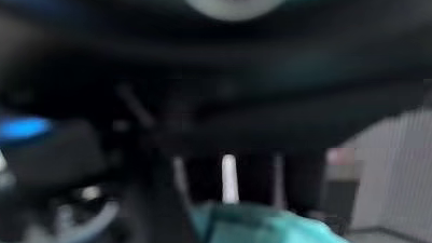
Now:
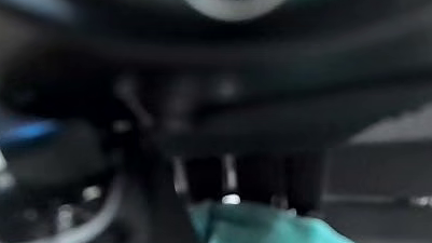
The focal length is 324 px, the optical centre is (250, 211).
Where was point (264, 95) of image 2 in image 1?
on the gripper
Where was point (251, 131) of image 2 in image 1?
on the gripper
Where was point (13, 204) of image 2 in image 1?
on the gripper
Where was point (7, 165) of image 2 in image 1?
on the gripper
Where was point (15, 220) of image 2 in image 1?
on the gripper
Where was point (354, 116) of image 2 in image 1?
on the gripper
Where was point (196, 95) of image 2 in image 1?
on the gripper
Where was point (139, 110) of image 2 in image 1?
on the gripper
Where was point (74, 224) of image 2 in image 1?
on the gripper
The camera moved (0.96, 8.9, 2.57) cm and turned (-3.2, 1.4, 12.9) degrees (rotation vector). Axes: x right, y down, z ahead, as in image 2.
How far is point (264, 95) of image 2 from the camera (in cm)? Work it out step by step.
Same point in image 1: it moves with the camera, so can't triangulate
Depth by eye ≈ 6.5 cm
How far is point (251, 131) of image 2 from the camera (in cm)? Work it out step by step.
Same point in image 1: it moves with the camera, so can't triangulate
Depth by eye ≈ 7.5 cm
